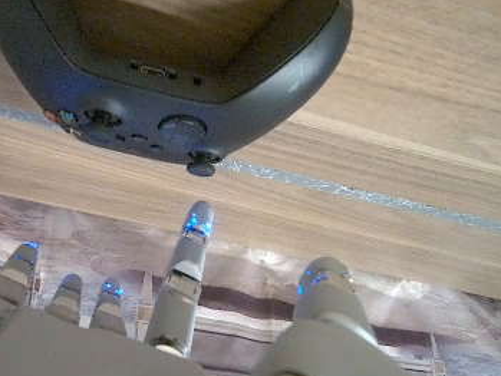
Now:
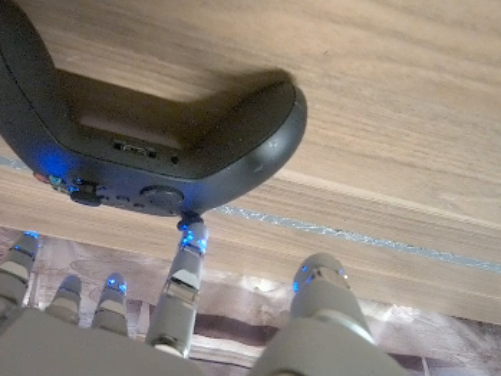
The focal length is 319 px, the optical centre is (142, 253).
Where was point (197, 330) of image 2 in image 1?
[201, 301]
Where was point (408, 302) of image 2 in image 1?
[418, 276]
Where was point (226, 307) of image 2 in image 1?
[230, 279]
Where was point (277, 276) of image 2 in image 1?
[284, 247]
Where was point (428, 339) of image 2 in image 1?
[437, 315]
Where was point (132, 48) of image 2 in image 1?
out of view
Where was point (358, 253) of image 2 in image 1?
[371, 217]
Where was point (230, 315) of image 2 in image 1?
[234, 287]
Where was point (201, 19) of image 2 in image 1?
out of view
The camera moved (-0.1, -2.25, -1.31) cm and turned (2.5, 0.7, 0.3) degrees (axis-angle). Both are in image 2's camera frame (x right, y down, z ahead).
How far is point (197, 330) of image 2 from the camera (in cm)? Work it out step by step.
Match in image 1: (201, 301)
Lens distortion: small, but non-square pixels can throw off triangulation
Estimated depth ~ 50.8 cm
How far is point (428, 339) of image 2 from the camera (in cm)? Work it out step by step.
Match in image 1: (437, 315)
Lens distortion: small, but non-square pixels can throw off triangulation
Estimated depth ~ 63.8 cm
